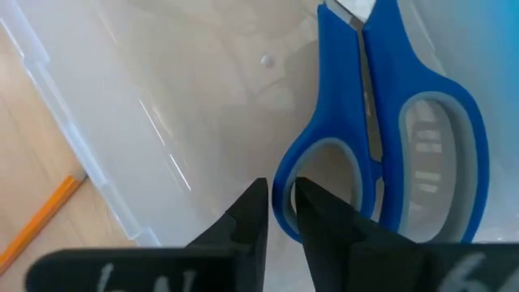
To point my fingers straight at the blue-handled scissors @ (x=384, y=137), up or down in my image? Reply in plain English.
=> Up, toward the blue-handled scissors @ (x=384, y=137).
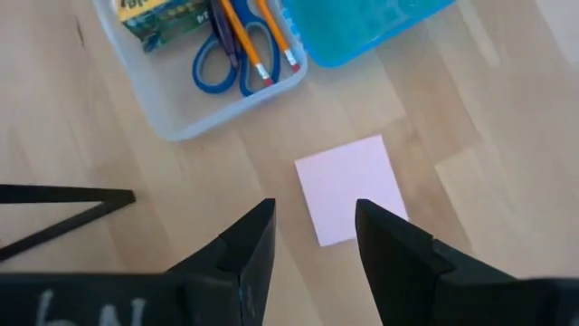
To point my fingers straight at the blue-handled scissors @ (x=226, y=62), up or down in my image? Reply in plain English.
=> Up, toward the blue-handled scissors @ (x=226, y=62).
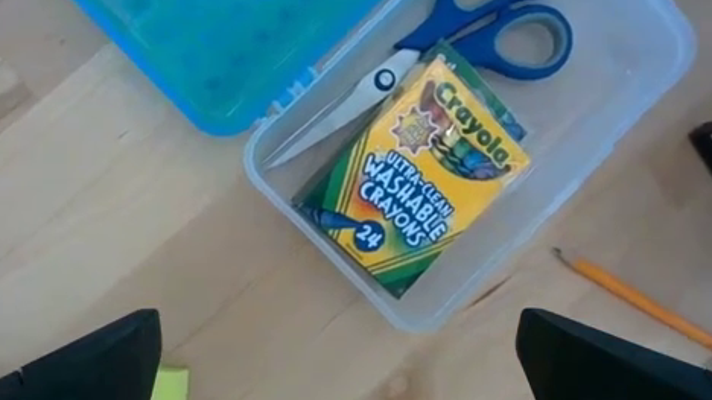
To point my fingers straight at the blue-handled scissors, up or down in my image? Reply in plain English.
=> Up, toward the blue-handled scissors.
